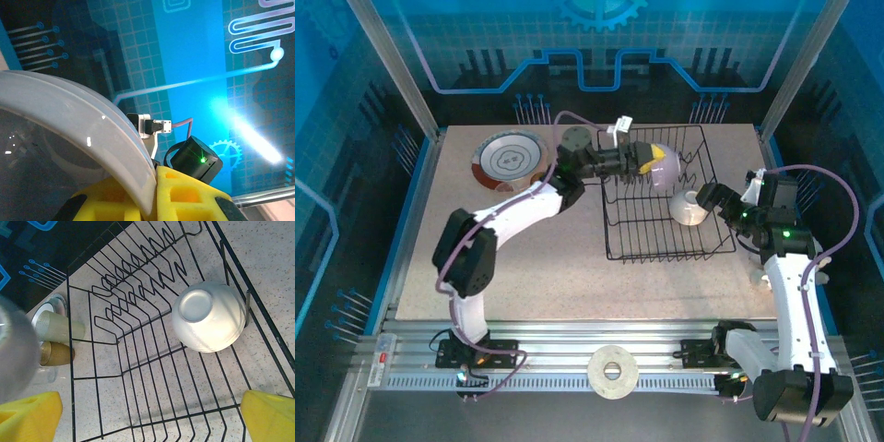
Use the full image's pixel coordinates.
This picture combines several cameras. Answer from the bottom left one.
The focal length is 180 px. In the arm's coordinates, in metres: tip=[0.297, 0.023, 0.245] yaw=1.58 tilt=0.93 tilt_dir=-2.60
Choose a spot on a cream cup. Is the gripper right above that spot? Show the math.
Cream cup: at (209, 317)
Where the gripper would land: (237, 392)
Offset right in the image ≈ -0.005 m
Offset up in the image ≈ 0.096 m
Image right, in the arm's axes = (cos(yaw), sin(yaw)) = (cos(1.58), sin(1.58)) = (-0.009, 1.000)
Image up, in the arm's axes = (-sin(yaw), cos(yaw)) = (-1.000, -0.009)
Move = offset right × image right + offset up × image up = -0.005 × (-0.009, 1.000) + 0.096 × (-1.000, -0.009) = (-0.096, -0.006) m
Goal = tip + move = (0.297, 0.023) + (-0.096, -0.006) = (0.201, 0.017) m
Length of the move = √((-0.096)² + (-0.006)²) = 0.096 m
Lined up (within 0.02 m)? 0.096 ≥ 0.02, so no
